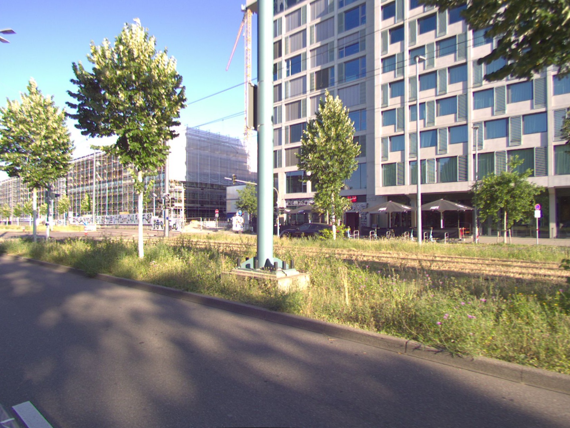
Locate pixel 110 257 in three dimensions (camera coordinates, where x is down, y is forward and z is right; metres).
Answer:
(1.16, 9.40, -4.77)

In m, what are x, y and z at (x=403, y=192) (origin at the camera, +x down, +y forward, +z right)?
(-2.16, 37.57, 12.15)

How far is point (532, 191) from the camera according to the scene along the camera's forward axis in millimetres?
26656

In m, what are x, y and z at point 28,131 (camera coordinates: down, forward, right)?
(-3.79, 15.90, -12.06)

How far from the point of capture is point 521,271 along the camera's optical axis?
30.1ft

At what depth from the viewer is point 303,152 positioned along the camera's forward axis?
48.0 meters

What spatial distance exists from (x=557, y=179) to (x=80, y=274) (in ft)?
113

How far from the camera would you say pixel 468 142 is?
34026mm

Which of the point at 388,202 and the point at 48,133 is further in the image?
the point at 388,202

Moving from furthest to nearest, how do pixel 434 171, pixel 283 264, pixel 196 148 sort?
pixel 196 148
pixel 434 171
pixel 283 264

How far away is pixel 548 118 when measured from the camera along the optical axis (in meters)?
30.5

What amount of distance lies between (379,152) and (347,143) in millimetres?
22140

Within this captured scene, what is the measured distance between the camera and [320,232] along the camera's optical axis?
63.9ft

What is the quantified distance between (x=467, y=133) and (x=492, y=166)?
3649mm

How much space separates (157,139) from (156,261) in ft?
10.9

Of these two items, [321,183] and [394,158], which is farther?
[394,158]

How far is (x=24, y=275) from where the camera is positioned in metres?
9.28

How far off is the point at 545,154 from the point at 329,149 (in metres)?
22.9

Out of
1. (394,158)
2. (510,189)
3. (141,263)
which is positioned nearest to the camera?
(141,263)

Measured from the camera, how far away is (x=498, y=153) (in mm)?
32710

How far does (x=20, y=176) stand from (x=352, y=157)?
15.9 m

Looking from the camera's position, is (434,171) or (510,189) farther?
(434,171)

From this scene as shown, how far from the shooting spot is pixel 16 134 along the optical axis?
49.9ft
